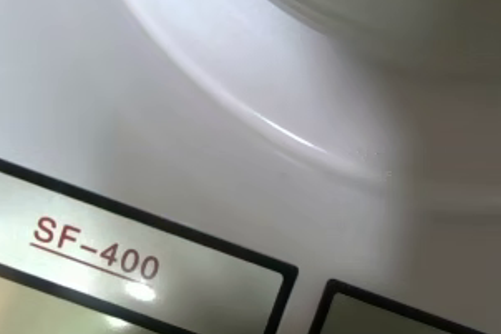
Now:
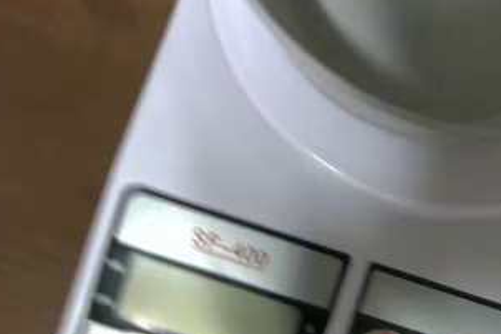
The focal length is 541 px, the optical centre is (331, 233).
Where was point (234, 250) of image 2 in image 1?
[103, 252]
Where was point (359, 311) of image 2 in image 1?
out of view
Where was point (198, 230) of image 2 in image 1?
[43, 218]
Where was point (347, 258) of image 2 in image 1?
[291, 271]
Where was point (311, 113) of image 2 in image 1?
[234, 26]
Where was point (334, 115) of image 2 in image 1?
[274, 30]
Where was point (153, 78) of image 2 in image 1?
out of view
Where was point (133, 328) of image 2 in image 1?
out of view
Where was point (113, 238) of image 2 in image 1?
out of view
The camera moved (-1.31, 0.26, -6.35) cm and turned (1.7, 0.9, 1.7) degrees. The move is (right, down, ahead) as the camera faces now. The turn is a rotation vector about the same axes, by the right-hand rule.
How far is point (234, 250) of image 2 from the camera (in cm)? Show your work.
Match in image 1: (103, 252)
Lens distortion: small
Without the rotation = (103, 252) rotated by (-1.7, -0.9, -1.7) degrees = (93, 275)
Shift in x = 93 − 234 = -141 px
Pixels from centre = 93 − 331 = -238 px
Depth = (focal length × move right − pixels from centre × move ahead) / shift = (541 × (-1.31) − (-238) × (-6.35)) / (-141) = (-708.71 − 1511.3) / (-141) = -2220.01 / (-141) = 15.7 cm
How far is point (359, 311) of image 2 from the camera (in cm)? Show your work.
Match in image 1: out of view, so can't triangulate
Depth by eye ≈ 15.8 cm
